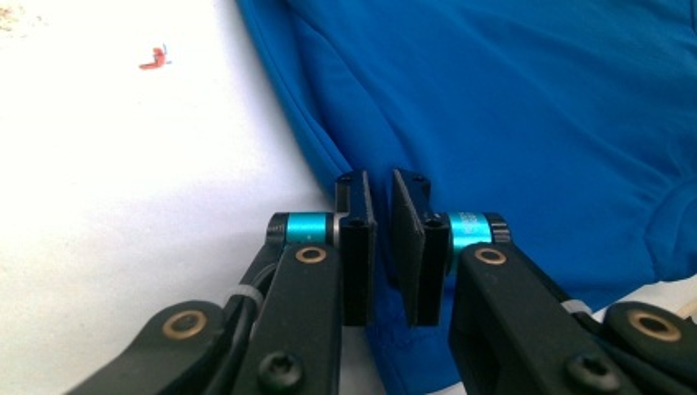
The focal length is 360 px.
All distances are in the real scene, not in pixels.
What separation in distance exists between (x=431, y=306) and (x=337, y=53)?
0.324 ft

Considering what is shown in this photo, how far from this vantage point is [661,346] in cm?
5.4

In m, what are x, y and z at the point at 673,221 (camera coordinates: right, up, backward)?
(0.150, -0.011, -0.164)

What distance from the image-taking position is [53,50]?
0.377 feet

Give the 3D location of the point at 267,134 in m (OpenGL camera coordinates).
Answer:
(-0.028, 0.022, -0.122)

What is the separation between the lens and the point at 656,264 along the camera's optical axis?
14.9 centimetres

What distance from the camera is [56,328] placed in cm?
8.2

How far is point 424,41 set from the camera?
16.4 centimetres

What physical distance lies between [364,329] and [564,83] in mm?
172

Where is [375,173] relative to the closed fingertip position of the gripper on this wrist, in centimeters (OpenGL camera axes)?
(-0.1, 1.0, -0.2)

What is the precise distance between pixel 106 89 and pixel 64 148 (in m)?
0.024

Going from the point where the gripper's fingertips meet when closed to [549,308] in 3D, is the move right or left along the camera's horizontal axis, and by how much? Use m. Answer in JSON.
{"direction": "right", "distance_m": 0.024}

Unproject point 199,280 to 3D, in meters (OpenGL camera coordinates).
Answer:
(-0.040, -0.022, -0.095)

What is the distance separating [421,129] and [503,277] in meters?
0.080

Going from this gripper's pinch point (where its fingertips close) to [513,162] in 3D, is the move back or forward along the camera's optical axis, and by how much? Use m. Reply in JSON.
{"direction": "forward", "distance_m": 0.037}

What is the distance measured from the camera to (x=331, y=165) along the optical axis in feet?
0.347

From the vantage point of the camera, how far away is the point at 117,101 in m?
0.113

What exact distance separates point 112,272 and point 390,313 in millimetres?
72

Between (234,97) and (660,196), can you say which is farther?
(660,196)

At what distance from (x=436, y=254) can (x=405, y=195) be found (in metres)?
0.018

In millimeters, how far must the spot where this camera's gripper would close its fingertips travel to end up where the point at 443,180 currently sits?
29

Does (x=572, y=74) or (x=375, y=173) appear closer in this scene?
(x=375, y=173)

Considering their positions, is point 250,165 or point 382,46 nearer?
point 250,165

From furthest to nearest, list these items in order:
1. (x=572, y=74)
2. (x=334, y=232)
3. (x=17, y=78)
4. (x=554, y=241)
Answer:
(x=572, y=74) > (x=554, y=241) > (x=17, y=78) > (x=334, y=232)

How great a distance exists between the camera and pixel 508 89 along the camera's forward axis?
169 millimetres

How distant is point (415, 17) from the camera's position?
0.168 meters

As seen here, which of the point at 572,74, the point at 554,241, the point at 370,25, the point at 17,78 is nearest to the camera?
the point at 17,78
